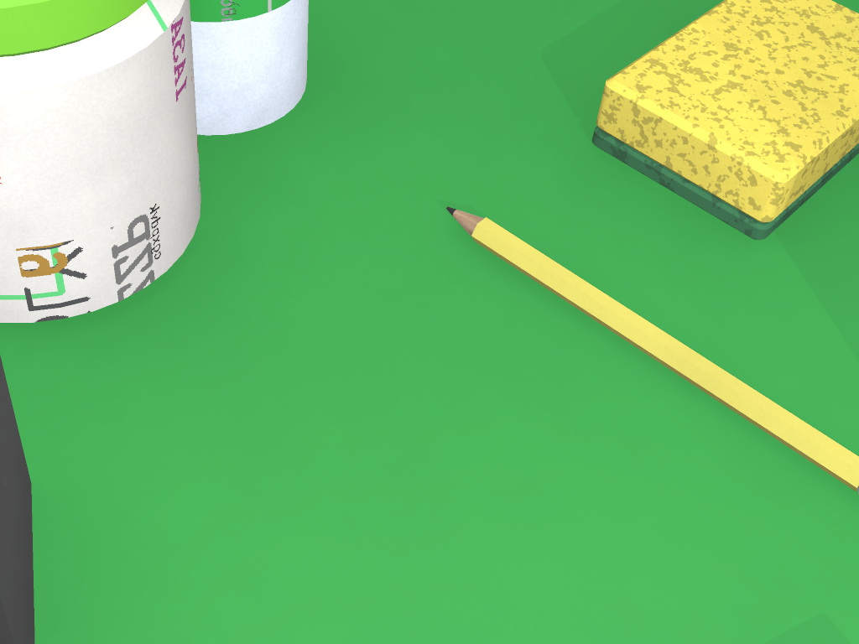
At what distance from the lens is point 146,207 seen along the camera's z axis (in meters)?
0.30

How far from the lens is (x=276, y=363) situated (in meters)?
0.32

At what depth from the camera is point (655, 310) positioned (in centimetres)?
34.2

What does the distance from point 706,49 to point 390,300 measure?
13.6cm

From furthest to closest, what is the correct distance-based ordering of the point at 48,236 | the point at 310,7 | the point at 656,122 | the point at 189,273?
the point at 310,7 → the point at 656,122 → the point at 189,273 → the point at 48,236

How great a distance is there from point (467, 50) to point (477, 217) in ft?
0.30

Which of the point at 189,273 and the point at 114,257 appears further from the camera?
the point at 189,273

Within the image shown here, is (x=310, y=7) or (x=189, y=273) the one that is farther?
(x=310, y=7)

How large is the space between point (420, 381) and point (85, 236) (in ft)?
0.29

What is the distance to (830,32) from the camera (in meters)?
0.40

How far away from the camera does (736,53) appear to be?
387 mm

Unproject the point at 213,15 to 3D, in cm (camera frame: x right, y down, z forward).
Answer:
(-6.0, -8.5, 34.6)

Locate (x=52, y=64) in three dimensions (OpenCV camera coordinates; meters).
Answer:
(-0.080, -0.055, 0.263)

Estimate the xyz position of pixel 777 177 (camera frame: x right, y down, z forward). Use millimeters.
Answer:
(98, -41, 348)

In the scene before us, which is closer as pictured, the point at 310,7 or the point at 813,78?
the point at 813,78

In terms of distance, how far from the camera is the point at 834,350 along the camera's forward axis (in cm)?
33.7

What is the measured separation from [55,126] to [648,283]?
0.545 ft

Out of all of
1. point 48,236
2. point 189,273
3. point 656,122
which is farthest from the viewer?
point 656,122

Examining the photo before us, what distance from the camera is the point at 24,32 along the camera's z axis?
0.839 feet

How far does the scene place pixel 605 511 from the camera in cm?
29.4

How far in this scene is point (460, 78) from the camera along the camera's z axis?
40.8 centimetres

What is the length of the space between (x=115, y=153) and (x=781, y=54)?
0.705 feet

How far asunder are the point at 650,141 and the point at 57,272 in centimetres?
17.7
